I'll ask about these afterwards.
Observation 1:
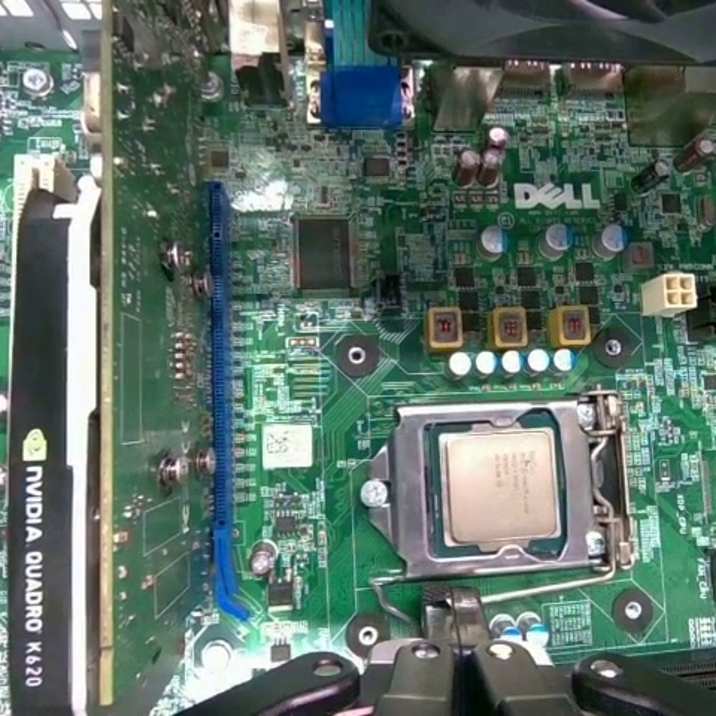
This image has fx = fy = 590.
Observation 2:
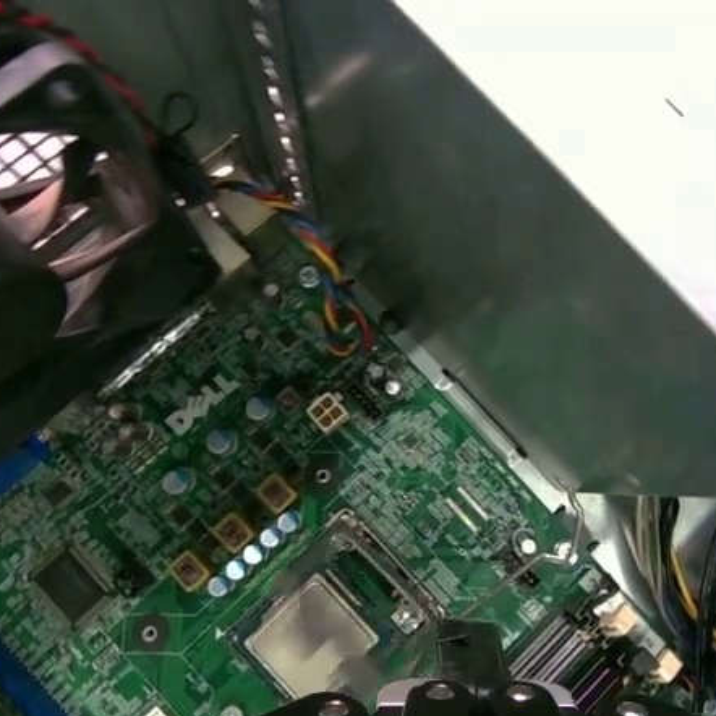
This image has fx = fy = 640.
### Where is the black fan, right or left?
left

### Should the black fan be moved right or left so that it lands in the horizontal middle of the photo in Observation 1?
left

